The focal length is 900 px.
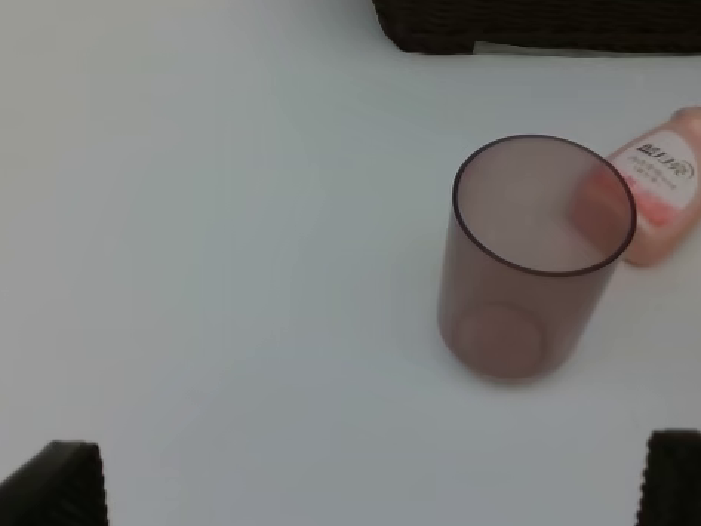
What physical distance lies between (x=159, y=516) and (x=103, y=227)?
152 mm

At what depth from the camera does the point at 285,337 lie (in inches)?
15.99

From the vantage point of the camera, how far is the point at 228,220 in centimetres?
44.7

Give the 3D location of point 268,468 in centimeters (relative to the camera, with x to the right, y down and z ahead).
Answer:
(-3.3, 8.4, 36.9)

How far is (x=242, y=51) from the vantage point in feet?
1.72

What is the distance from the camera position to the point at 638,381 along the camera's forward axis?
39.6 cm

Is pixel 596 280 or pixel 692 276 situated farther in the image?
pixel 692 276

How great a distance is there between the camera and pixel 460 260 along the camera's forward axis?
338 millimetres

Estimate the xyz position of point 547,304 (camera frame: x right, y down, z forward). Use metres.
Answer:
(0.072, 0.015, 0.327)

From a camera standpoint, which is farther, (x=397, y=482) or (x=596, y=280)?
(x=397, y=482)

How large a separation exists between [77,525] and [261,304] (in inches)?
12.09

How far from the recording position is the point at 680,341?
40.8cm

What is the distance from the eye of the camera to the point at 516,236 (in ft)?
1.25

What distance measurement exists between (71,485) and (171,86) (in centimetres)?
42.0

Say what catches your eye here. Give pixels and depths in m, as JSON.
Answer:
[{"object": "cup", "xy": [532, 255], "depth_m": 0.384}, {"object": "pink bottle", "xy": [673, 181], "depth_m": 0.421}, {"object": "dark basket", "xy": [578, 5], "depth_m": 0.488}]

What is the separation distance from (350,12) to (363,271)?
19.6 centimetres

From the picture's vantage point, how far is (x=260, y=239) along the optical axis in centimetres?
44.0

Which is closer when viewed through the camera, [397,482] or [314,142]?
[397,482]
